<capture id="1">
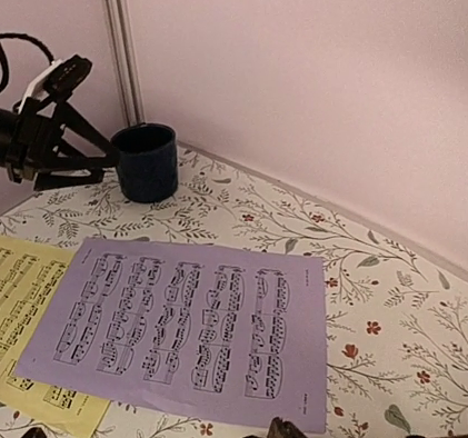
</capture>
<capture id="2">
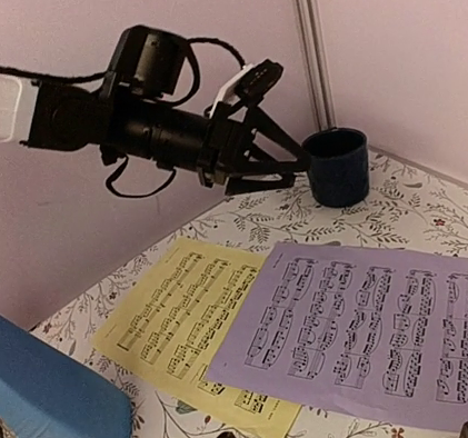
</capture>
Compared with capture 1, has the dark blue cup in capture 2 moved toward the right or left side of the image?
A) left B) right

B)

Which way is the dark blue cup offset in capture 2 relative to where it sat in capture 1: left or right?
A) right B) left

A)

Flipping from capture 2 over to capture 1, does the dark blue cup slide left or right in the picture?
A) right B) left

B)

